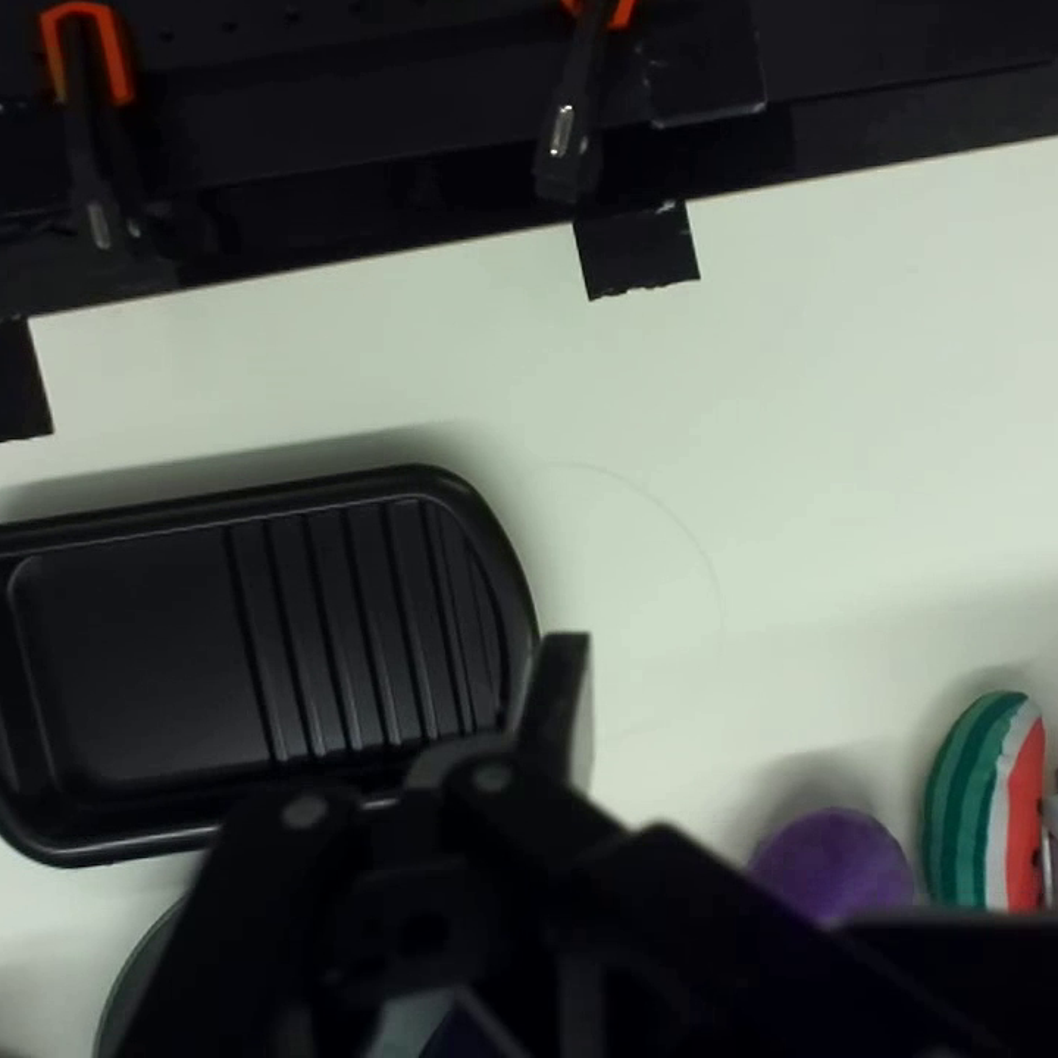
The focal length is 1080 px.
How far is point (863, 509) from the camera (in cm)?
48.7
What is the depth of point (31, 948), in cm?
51.0
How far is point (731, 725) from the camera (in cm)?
50.0
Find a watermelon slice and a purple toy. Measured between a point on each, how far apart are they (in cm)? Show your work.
Watermelon slice: at (980, 800), depth ≈ 46.1 cm
Purple toy: at (835, 864), depth ≈ 45.2 cm
Difference across the image ≈ 6.8 cm
Depth difference = 46.1 - 45.2 = 0.9 cm
Distance = √(difference across the image² + depth difference²) = √(6.8² + 0.9²) = 6.9 cm
